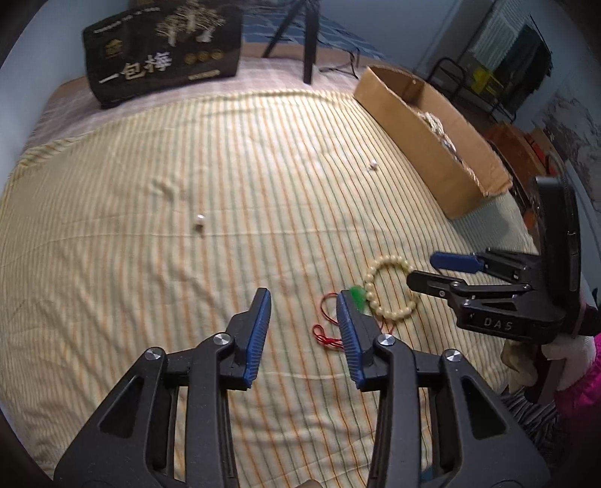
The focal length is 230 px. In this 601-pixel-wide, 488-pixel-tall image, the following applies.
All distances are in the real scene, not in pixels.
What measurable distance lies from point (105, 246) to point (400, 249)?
0.269 meters

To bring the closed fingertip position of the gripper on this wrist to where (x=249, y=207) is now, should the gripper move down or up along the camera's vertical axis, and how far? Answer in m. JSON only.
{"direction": "up", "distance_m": 0.061}

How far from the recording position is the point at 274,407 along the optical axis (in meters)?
0.130

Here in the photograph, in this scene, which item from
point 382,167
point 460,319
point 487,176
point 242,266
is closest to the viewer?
point 460,319

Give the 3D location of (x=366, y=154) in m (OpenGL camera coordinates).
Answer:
(0.078, 0.101, -0.260)

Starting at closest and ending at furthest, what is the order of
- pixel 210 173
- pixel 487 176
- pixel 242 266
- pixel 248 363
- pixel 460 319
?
pixel 248 363 → pixel 460 319 → pixel 242 266 → pixel 210 173 → pixel 487 176

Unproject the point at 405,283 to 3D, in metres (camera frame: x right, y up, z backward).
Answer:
(0.096, -0.042, -0.196)

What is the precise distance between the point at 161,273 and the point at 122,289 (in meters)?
0.037

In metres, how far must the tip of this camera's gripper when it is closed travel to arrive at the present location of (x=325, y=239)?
0.075

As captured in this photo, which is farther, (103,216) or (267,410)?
(103,216)

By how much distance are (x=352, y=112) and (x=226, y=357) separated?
335mm

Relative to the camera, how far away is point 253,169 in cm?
21.1

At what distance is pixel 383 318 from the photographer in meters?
0.176

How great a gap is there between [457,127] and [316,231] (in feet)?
1.157

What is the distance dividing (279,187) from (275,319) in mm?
116

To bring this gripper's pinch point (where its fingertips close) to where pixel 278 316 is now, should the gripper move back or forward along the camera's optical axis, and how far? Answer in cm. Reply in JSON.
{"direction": "forward", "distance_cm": 3.0}

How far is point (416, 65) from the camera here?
154.1 cm

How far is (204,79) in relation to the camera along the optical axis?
0.272m

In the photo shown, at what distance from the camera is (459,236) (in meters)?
0.242

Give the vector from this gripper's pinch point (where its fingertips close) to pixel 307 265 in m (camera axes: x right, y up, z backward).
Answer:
(0.005, 0.012, -0.051)

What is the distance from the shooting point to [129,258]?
0.482 ft

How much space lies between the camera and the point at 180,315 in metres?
0.142

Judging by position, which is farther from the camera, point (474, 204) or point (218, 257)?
point (474, 204)

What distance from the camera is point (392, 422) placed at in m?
0.040

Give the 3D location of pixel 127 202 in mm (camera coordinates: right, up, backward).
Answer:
(-156, 32, -165)

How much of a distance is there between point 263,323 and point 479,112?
3.011 meters
